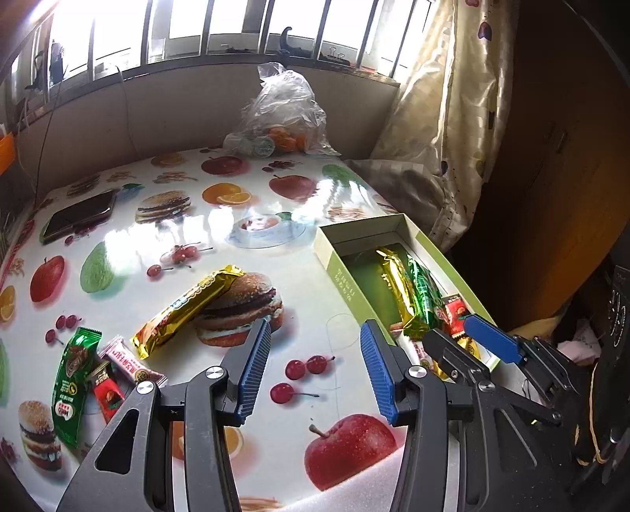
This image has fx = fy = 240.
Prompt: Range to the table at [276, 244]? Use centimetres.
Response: I'd estimate 30.3 cm.

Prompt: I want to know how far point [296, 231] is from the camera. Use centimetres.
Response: 32.6 cm.

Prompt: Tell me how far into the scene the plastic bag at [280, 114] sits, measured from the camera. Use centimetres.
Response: Around 40.4 cm.

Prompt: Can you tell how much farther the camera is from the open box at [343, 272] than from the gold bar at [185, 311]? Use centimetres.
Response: Looks like 4.9 cm.

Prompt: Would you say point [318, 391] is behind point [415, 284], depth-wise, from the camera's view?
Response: No.

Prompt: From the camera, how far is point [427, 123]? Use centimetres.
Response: Somewhere near 61.0 cm.

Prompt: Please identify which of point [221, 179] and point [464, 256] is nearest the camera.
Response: Point [221, 179] is the nearer one.

